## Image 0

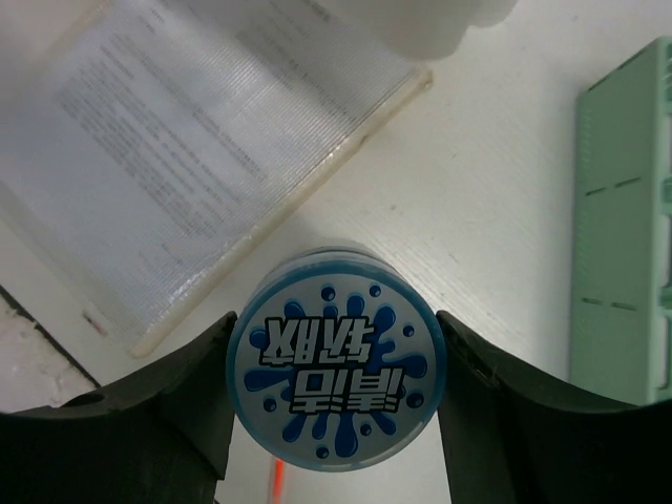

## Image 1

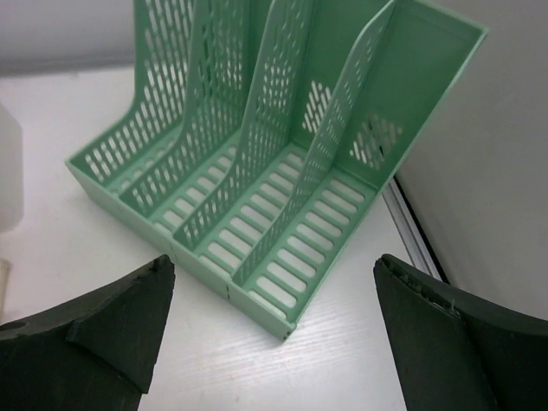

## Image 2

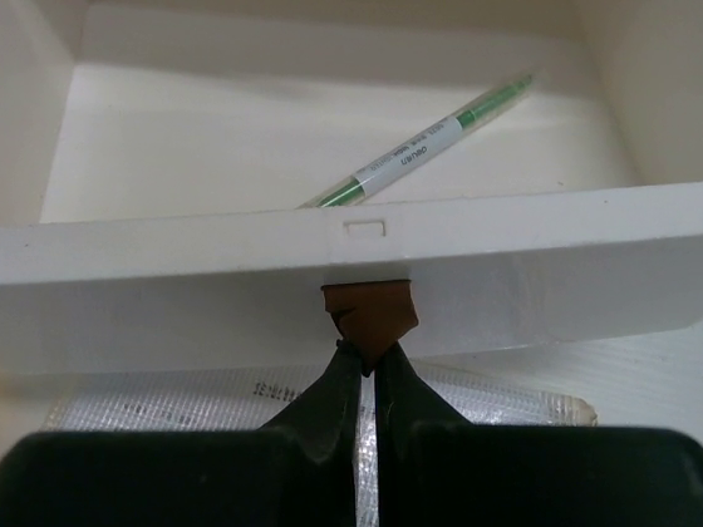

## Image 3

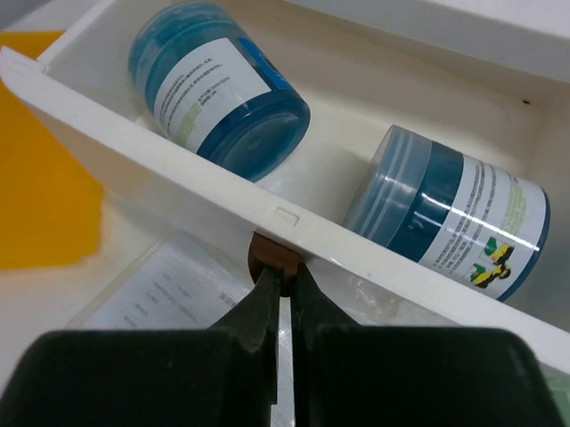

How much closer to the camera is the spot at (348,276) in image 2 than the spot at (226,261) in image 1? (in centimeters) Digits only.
31

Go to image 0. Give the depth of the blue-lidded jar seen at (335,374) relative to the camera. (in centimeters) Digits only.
11

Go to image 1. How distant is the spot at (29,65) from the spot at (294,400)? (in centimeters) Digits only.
68

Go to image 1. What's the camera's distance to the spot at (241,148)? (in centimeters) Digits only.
39

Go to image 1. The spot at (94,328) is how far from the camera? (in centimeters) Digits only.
8

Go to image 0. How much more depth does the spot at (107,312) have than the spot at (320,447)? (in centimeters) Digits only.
21

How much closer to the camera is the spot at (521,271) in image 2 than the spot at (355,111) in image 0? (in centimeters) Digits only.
19

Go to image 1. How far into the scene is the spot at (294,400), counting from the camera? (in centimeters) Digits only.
38

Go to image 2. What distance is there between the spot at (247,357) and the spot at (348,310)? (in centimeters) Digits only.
7

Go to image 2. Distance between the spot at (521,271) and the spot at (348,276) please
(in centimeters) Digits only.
5

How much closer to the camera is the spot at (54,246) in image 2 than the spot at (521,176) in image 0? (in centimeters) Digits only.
20

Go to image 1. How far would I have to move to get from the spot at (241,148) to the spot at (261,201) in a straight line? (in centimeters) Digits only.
12

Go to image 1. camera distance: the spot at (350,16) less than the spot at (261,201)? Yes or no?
Yes.

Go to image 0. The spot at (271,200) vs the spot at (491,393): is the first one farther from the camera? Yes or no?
Yes.

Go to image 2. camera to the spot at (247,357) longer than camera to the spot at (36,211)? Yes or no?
No.

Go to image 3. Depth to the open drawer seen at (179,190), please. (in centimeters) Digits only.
14

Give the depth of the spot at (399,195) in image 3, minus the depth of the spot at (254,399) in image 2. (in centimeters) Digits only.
-8

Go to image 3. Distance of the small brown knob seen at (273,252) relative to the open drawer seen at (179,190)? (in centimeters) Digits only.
4

